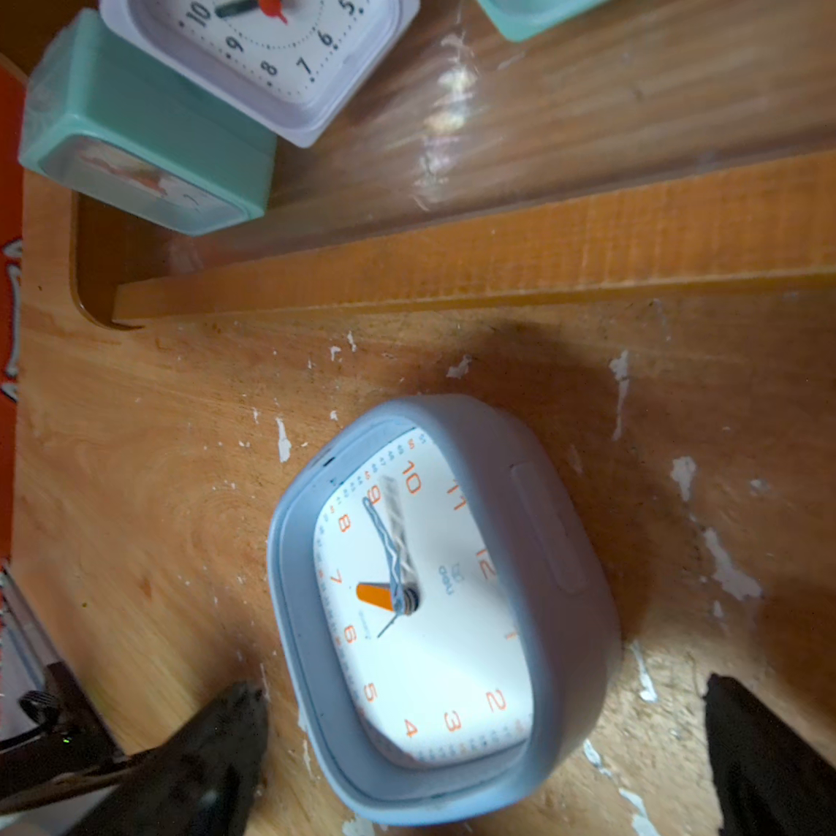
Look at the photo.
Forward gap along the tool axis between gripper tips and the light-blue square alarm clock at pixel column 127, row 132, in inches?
4.1 inches
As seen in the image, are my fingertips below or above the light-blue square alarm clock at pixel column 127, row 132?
below
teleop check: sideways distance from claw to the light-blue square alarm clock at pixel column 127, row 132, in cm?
left: 10.6 centimetres
